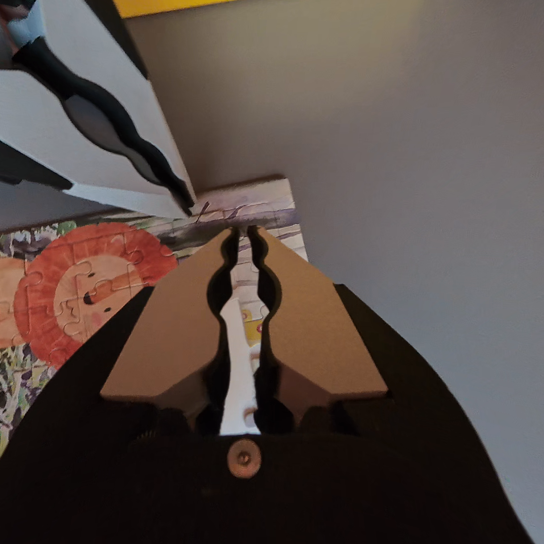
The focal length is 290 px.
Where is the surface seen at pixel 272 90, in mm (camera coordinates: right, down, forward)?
(0, -122, 189)

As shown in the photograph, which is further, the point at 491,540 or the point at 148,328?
the point at 148,328

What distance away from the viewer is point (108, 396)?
0.206 ft

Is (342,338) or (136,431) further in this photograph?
(342,338)

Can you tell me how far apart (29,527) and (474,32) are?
0.306 metres

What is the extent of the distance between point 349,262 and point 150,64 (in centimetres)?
18.9

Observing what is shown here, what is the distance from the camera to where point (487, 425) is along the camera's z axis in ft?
0.554

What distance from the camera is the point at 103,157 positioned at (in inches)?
4.47

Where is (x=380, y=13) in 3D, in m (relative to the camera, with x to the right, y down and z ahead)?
(0.074, -0.180, 0.199)

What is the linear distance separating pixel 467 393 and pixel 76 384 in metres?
0.187

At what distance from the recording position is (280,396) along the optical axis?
75mm

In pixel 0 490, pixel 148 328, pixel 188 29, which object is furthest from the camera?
pixel 188 29

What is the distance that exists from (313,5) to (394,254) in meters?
0.182

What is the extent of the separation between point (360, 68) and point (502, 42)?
0.096 m

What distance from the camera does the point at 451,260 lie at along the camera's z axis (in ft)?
0.590

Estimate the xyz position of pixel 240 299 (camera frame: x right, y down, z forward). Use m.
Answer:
(-0.019, 0.016, 0.171)

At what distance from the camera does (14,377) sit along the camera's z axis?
15.9 centimetres

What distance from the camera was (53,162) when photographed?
0.101m

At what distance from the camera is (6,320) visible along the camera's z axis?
16.3cm

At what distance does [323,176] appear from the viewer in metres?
0.183

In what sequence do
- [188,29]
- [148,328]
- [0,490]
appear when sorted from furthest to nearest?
[188,29]
[148,328]
[0,490]
